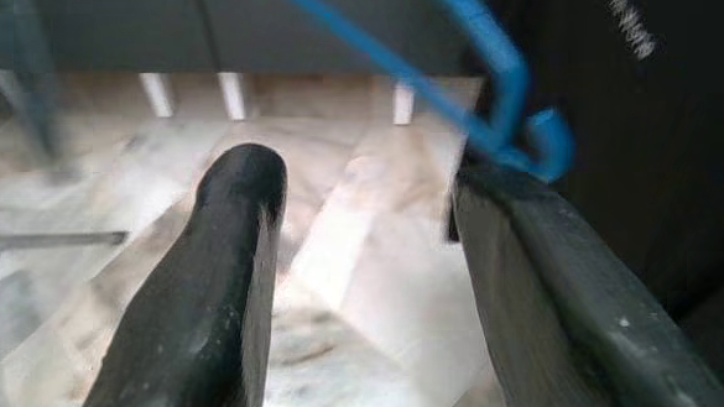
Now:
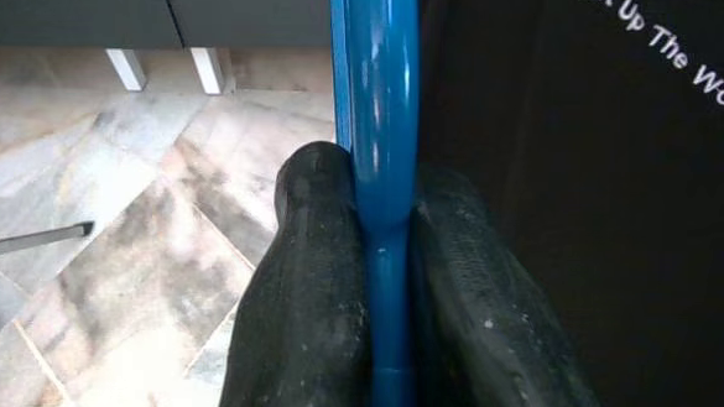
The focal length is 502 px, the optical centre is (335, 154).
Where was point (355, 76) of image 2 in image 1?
moved
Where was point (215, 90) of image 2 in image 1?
[241, 116]
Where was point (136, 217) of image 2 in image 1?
[165, 228]
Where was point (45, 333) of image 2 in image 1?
[80, 331]
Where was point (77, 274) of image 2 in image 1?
[110, 278]
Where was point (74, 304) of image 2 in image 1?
[107, 306]
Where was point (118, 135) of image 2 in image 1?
[149, 156]
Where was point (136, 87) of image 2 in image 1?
[167, 114]
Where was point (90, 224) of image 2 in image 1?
[123, 234]
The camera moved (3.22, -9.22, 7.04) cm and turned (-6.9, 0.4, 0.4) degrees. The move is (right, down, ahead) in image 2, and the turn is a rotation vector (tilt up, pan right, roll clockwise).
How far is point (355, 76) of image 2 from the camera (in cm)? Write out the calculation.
In image 1: it moved, so can't triangulate
Estimated depth ≈ 7.0 cm
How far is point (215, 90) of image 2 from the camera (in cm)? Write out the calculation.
In image 1: (241, 116)
Lens distortion: small
Corrected for the turn = (241, 116) rotated by (6.9, -0.4, -0.4) degrees = (235, 55)
Disparity in y = 55 − 90 = -35 px
Pixels from centre = 55 − 154 = -99 px
Depth = (focal length × move down − pixels from centre × move ahead) / disparity = (502 × (-9.22) − (-99) × 7.04) / (-35) = (-4628.44 − (-696.96)) / (-35) = -3931.48 / (-35) = 112.3 cm
